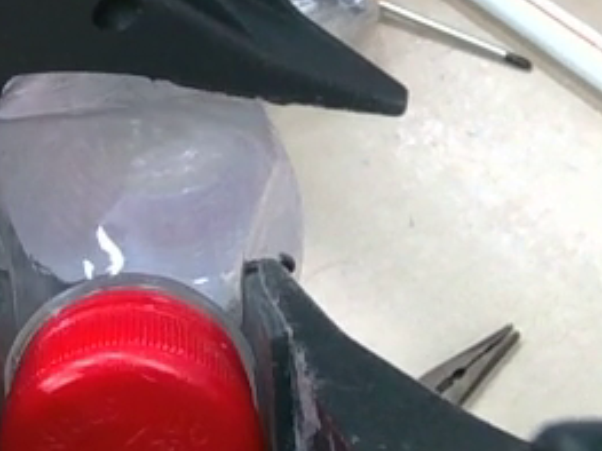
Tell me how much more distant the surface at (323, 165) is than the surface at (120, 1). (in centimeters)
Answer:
The surface at (323, 165) sits 42.5 cm further back.
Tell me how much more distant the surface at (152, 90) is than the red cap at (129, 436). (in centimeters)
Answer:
The surface at (152, 90) sits 7.5 cm further back.
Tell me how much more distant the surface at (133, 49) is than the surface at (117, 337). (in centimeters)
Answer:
The surface at (133, 49) sits 6.4 cm further back.
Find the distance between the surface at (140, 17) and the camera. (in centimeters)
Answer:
Its depth is about 17.3 cm.
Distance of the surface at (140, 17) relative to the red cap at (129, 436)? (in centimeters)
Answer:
My estimate is 8.7 cm.
